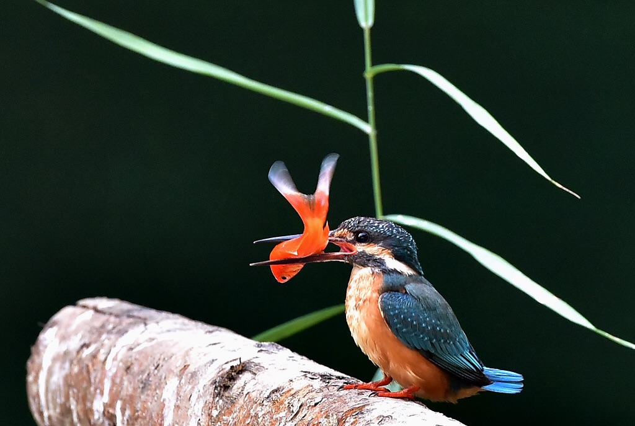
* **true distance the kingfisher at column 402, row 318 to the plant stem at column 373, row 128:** 11.4 centimeters
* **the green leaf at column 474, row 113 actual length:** 9.6 centimeters
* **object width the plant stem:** 0.3 centimeters
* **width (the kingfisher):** 5.4 centimeters
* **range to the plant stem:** 50.9 centimeters
